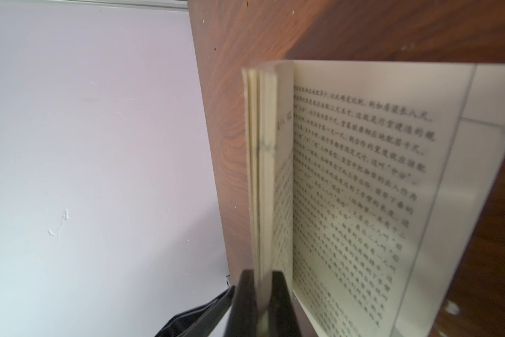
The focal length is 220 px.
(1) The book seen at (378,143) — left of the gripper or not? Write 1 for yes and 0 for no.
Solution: 0
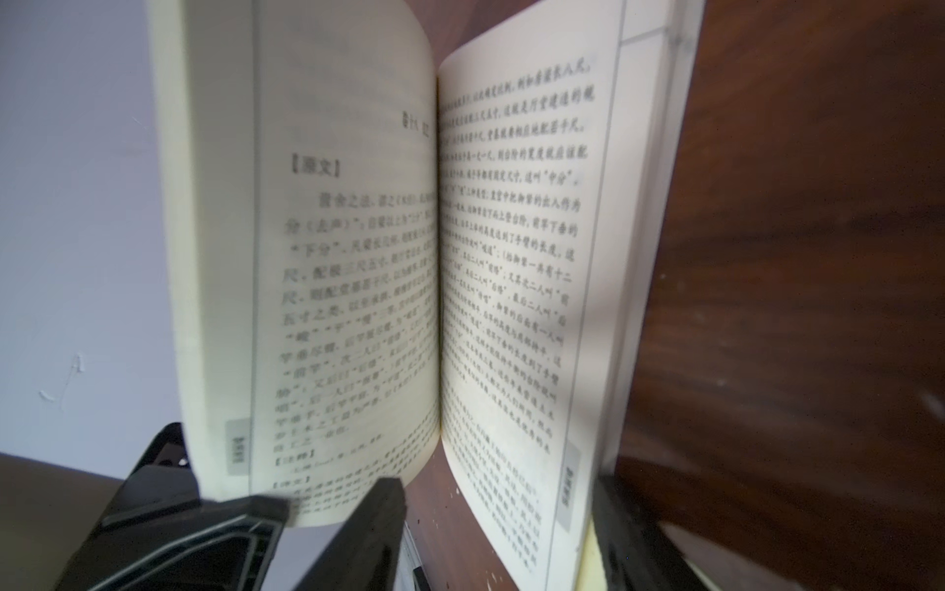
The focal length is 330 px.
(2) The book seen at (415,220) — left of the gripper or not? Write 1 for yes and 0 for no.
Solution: 1
